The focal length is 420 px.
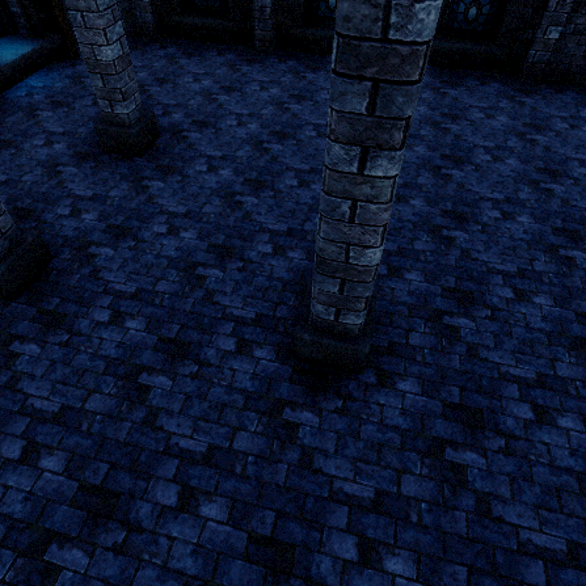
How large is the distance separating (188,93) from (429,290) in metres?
6.34

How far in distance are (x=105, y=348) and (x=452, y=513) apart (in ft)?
11.9

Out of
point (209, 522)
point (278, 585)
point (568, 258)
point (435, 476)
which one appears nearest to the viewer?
point (278, 585)

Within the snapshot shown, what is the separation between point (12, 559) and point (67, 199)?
4474mm

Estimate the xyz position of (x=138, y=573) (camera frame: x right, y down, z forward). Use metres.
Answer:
(-1.17, 2.08, 3.35)

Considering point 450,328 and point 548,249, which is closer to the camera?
point 450,328

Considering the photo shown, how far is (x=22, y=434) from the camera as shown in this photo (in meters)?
3.94

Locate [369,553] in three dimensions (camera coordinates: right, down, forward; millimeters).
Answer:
(584, 1991, 3470)

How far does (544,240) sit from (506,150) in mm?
2257

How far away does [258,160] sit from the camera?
6752 mm

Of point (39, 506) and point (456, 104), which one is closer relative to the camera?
point (39, 506)

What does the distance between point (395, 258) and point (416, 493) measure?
2.74 m

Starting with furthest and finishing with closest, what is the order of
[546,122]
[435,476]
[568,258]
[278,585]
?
[546,122], [568,258], [435,476], [278,585]

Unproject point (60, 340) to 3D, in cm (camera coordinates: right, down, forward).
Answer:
(-251, 48, 456)

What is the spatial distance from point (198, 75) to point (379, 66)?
7965 millimetres

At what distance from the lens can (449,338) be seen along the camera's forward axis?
4.70m

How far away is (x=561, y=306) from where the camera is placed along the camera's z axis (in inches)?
197

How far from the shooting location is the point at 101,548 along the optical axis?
3.43 meters

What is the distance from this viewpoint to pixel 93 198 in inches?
238

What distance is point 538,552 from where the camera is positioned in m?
3.51

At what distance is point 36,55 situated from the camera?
814cm

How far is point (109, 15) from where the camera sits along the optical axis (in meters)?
5.28

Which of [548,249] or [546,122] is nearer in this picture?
[548,249]
